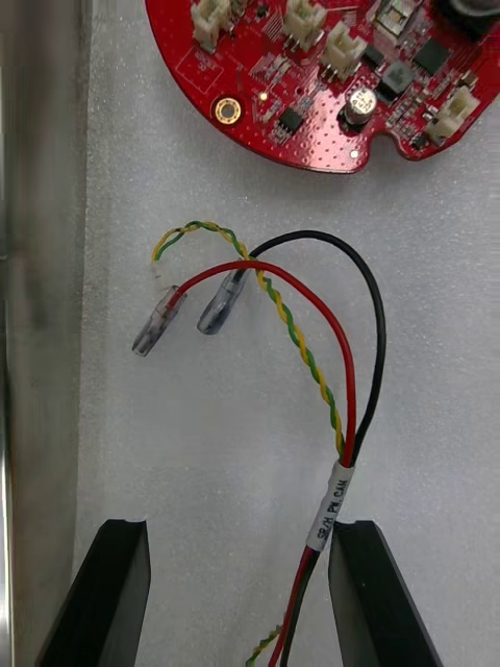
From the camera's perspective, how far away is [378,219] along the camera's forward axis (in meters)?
0.109

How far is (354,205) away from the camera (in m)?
0.109

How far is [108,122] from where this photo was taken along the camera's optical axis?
11.4 cm

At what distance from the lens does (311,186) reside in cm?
11.0

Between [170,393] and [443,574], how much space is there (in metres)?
0.099

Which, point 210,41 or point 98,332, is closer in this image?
point 210,41

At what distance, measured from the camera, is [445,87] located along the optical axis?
92mm

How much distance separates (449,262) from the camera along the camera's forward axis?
0.108 meters

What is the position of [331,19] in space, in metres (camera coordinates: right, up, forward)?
(0.021, 0.071, 0.092)

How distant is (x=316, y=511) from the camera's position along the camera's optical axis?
0.126 metres

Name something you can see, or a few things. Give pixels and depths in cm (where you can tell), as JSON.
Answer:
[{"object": "cable", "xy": [348, 406]}, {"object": "circuit board", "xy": [301, 93], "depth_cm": 9.4}]

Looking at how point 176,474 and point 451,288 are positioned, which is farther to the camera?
point 176,474

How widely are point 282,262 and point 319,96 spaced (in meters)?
0.041

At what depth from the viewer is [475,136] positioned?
10.2cm

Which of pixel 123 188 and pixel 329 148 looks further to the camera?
pixel 123 188

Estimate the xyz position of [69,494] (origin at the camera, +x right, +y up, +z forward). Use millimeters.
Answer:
(-56, -52, 133)

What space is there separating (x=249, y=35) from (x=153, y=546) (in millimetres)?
148

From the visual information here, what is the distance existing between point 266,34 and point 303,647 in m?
0.176
